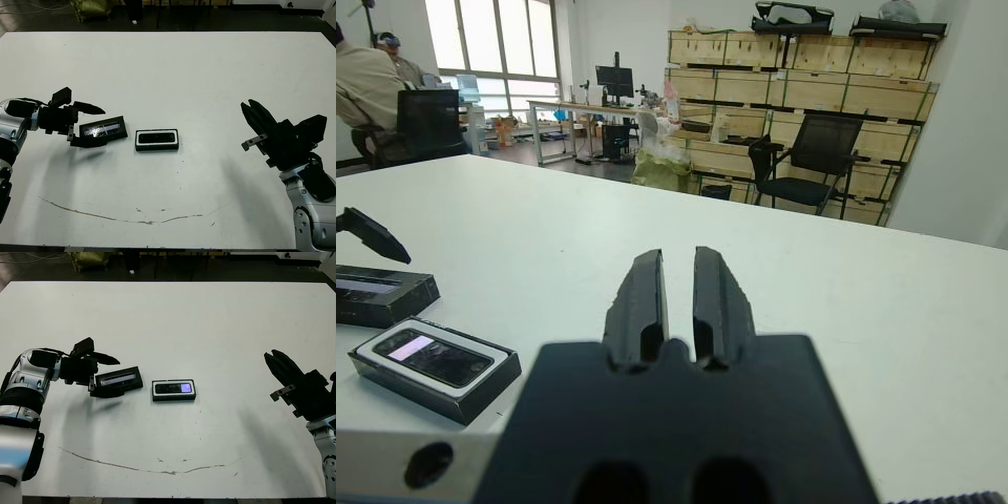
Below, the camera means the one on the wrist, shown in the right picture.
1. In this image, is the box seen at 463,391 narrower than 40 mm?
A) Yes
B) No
B
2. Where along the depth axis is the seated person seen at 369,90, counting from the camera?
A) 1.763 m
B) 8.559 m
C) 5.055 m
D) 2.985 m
A
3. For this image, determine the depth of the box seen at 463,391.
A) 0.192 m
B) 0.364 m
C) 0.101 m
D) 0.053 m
A
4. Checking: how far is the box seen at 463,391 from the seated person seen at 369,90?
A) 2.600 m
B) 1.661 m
A
